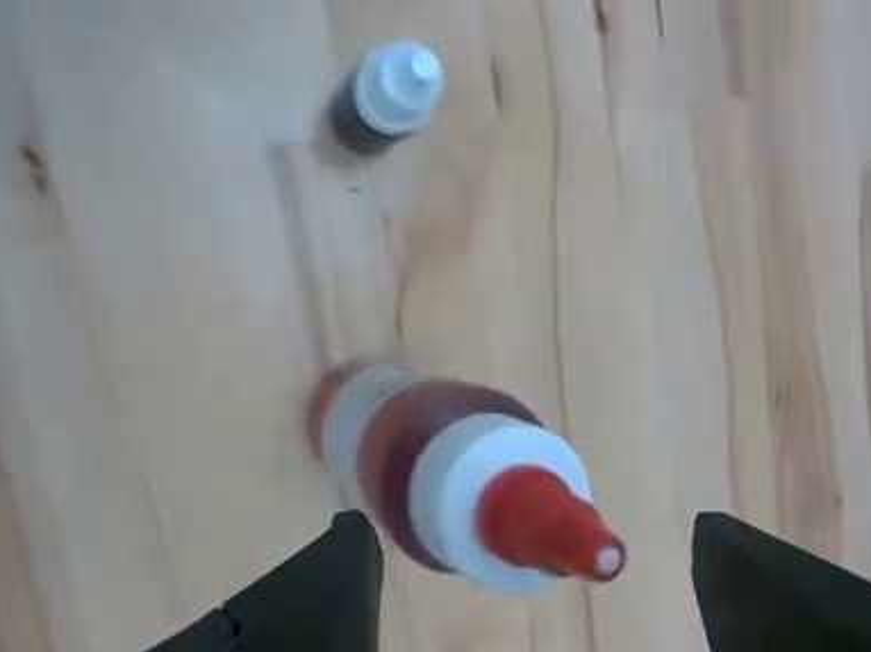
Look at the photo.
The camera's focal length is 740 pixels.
Input: How far left/right must the TCP travel to sit in line with the red-capped bottle at pixel [467, 491]? Report lengths in centimeters. Tell me briefly.
Output: 1.1 cm to the left, more or less.
Input: Looking at the wrist camera feed, what's the up/down separation between the red-capped bottle at pixel [467, 491] and the gripper's pointing line? Report lengths in centimeters. Tell me briefly.
Output: About 0.5 cm up.
Input: remaining fingertip advance to the red-capped bottle at pixel [467, 491]? Report lengths in centimeters. Tell me briefly.
Output: The red-capped bottle at pixel [467, 491] is 0.5 cm ahead.
